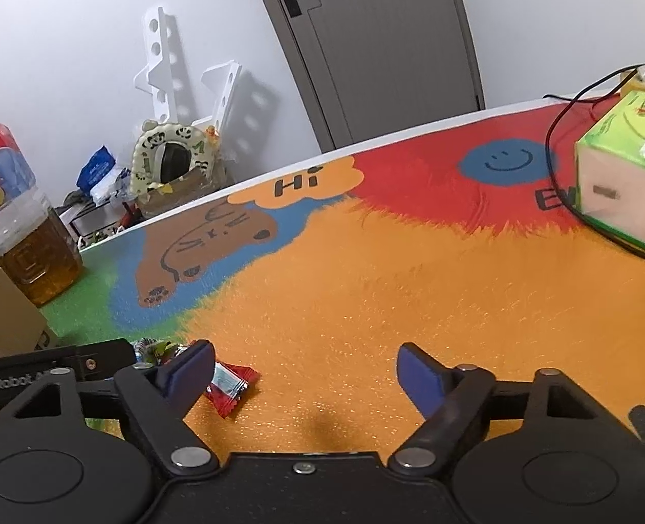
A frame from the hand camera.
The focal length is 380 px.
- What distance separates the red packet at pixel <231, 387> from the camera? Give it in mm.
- 200 millimetres
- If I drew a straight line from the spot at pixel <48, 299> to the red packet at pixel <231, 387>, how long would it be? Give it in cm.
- 35.8 centimetres
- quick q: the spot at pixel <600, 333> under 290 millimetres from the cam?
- yes
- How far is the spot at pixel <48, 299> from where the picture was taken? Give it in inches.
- 15.6 inches
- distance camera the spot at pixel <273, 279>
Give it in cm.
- 28.4 centimetres
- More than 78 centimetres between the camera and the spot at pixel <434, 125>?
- no
